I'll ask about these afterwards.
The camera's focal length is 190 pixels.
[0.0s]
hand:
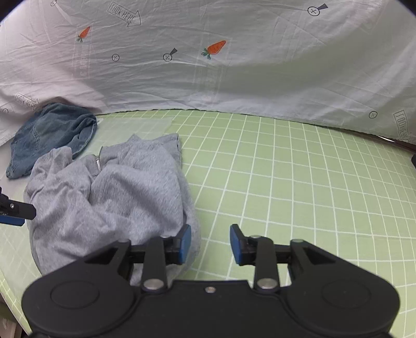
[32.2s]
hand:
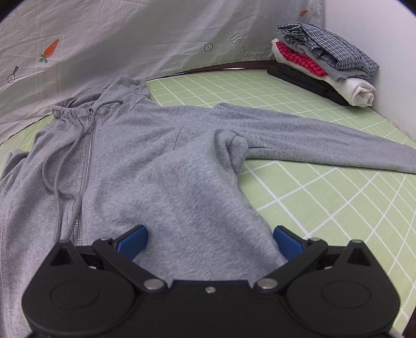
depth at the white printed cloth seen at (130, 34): 35.8 cm.
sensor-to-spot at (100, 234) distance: 13.2 cm.
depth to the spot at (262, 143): 22.7 cm.
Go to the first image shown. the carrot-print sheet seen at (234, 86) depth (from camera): 48.1 cm.
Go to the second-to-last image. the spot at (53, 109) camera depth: 47.5 cm.
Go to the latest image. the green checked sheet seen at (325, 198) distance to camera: 18.5 cm.
